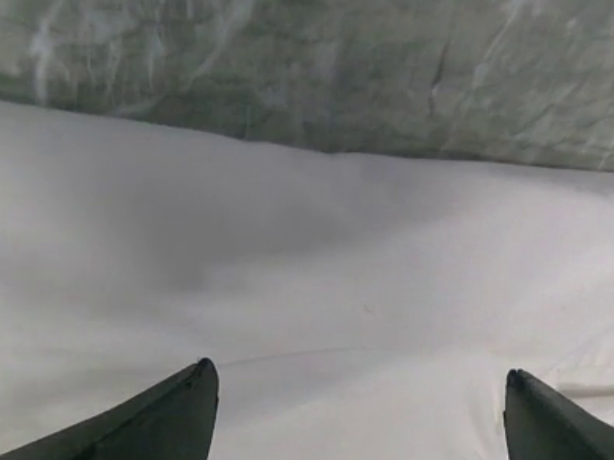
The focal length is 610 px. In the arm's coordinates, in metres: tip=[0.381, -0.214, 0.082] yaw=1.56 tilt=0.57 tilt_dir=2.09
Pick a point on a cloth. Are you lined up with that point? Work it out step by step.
Cloth: at (76, 257)
Spot straight below the gripper: (270, 261)
Error right in the picture ≈ -0.054 m
Error up in the picture ≈ 0.015 m
Picture right, in the arm's axes = (cos(yaw), sin(yaw)) = (cos(1.56), sin(1.56)) = (0.011, 1.000)
Picture up, in the arm's axes = (-sin(yaw), cos(yaw)) = (-1.000, 0.011)
Move = error right * picture right + error up * picture up = -0.054 * (0.011, 1.000) + 0.015 * (-1.000, 0.011) = (-0.016, -0.054) m
Target = tip + move = (0.381, -0.214) + (-0.016, -0.054) = (0.365, -0.268) m
Length of the move = sqrt((-0.016)^2 + (-0.054)^2) = 0.056 m
Lined up (within 0.02 m)? 0.056 >= 0.02, so no
